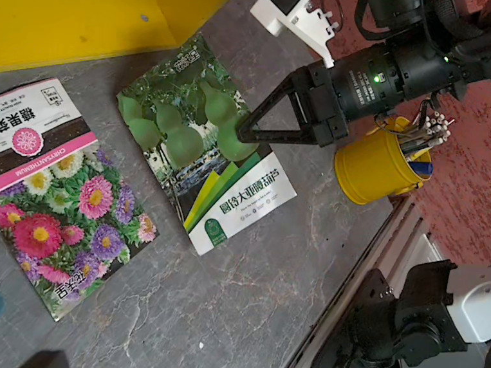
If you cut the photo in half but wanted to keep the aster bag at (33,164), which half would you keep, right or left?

left

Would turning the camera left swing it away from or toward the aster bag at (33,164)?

toward

